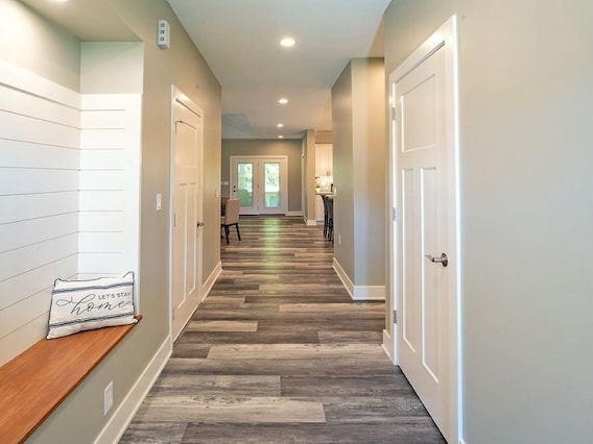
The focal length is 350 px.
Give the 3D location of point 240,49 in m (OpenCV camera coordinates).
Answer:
(-0.54, -1.68, 3.44)

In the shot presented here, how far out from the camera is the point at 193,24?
2842 mm

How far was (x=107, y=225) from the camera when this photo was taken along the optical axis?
2018mm

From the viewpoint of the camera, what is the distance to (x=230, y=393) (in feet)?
6.83

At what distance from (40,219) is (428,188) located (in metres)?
1.91

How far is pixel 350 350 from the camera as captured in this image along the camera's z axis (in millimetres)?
2623

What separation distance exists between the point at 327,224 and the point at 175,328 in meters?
5.70

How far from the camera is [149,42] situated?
2118 mm

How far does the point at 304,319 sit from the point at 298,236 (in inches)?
198

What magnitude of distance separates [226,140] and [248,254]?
285 inches

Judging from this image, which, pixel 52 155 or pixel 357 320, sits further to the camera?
pixel 357 320

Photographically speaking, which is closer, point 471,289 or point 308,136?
point 471,289

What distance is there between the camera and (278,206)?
12.9 m

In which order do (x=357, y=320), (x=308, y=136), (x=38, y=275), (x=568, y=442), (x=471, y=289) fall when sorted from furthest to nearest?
(x=308, y=136)
(x=357, y=320)
(x=38, y=275)
(x=471, y=289)
(x=568, y=442)

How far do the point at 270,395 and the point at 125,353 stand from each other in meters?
0.84

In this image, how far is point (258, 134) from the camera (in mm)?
11101

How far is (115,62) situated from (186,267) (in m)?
1.68

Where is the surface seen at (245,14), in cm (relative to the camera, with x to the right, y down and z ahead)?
(-39, -160, 271)

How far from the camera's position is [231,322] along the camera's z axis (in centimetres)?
319

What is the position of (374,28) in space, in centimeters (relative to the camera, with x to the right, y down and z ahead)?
(67, -166, 298)

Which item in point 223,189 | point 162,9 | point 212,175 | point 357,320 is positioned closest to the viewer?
point 162,9

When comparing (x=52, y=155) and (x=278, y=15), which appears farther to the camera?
(x=278, y=15)

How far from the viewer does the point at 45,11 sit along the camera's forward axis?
1.66 meters
